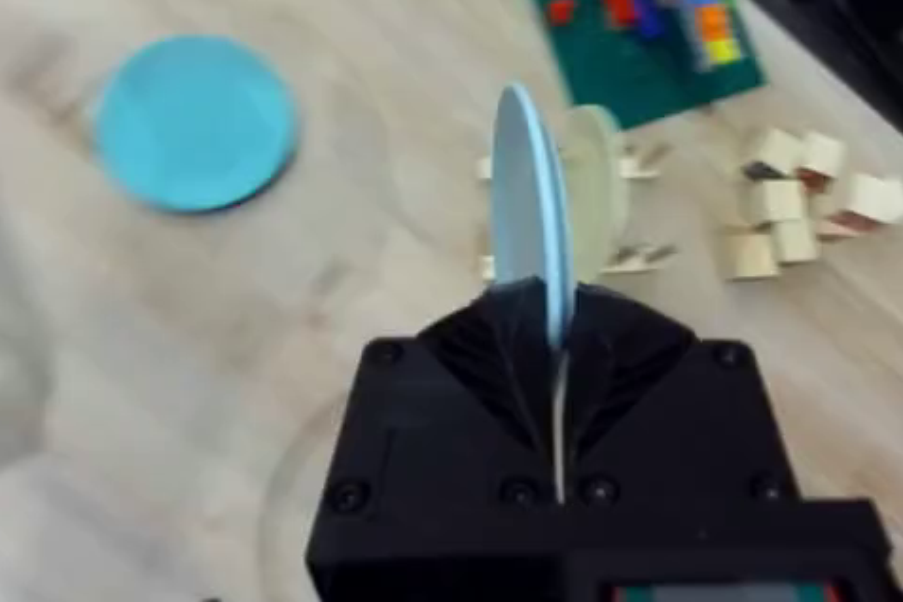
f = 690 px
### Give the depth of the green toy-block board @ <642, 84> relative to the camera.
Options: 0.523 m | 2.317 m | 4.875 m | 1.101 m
0.523 m

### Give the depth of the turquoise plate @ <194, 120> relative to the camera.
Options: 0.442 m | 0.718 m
0.442 m

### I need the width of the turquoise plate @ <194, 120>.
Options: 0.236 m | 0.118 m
0.118 m

